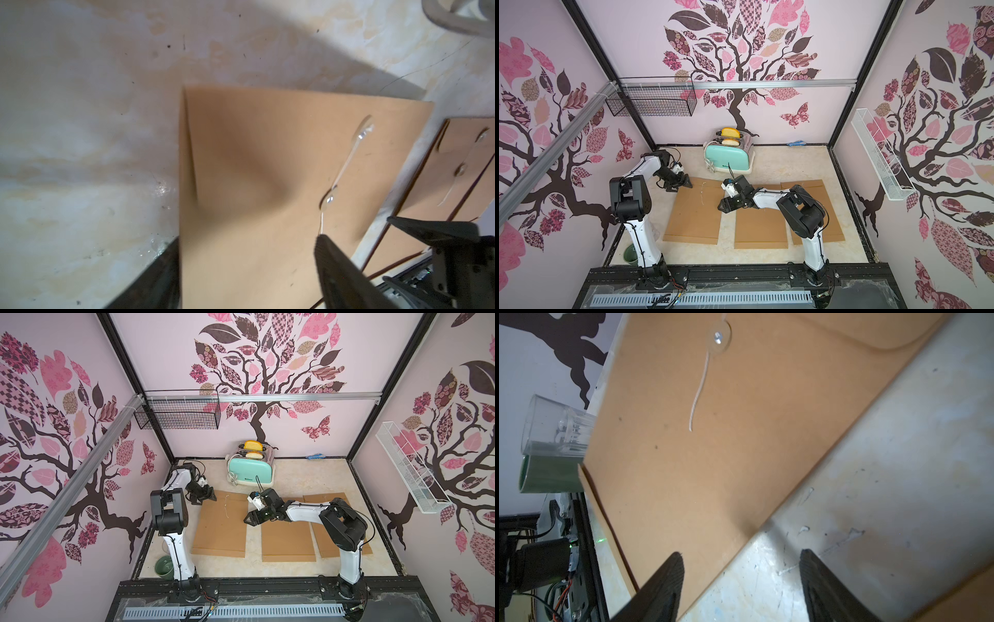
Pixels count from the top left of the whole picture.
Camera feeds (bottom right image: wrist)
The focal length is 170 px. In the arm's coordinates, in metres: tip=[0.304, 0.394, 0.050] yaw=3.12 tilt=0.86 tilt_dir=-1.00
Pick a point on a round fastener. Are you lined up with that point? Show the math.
Round fastener: at (718, 336)
Where the gripper would land, going straight down: (764, 548)
Error right in the picture ≈ -0.036 m
Error up in the picture ≈ 0.170 m
Picture right, in the arm's axes = (cos(yaw), sin(yaw)) = (cos(3.12), sin(3.12)) = (-1.000, 0.022)
Picture up, in the arm's axes = (-sin(yaw), cos(yaw)) = (-0.022, -1.000)
Move = error right × picture right + error up × picture up = -0.036 × (-1.000, 0.022) + 0.170 × (-0.022, -1.000) = (0.032, -0.171) m
New position = tip + move = (0.304, 0.394) + (0.032, -0.171) = (0.336, 0.223) m
Distance to move = √(0.032² + (-0.171)²) = 0.174 m
Lined up (within 0.02 m)? 0.174 ≥ 0.02, so no
